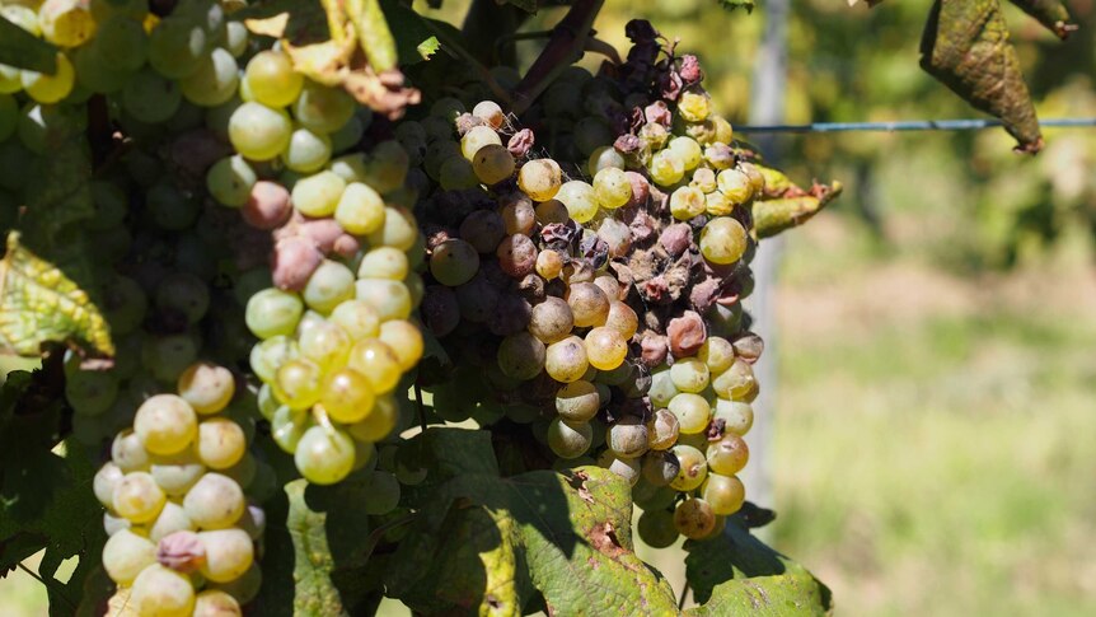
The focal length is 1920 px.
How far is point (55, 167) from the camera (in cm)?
42.0
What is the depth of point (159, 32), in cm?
41.2
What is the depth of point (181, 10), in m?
0.416
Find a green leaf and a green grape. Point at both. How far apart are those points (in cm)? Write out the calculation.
Green leaf: at (749, 576), depth ≈ 56.0 cm
Green grape: at (177, 47), depth ≈ 41.3 cm
Gap across the image ≈ 19.3 cm
Depth gap = 56.0 − 41.3 = 14.7 cm
Total distance = √(gap across the image² + depth gap²) = √(19.3² + 14.7²) = 24.3 cm
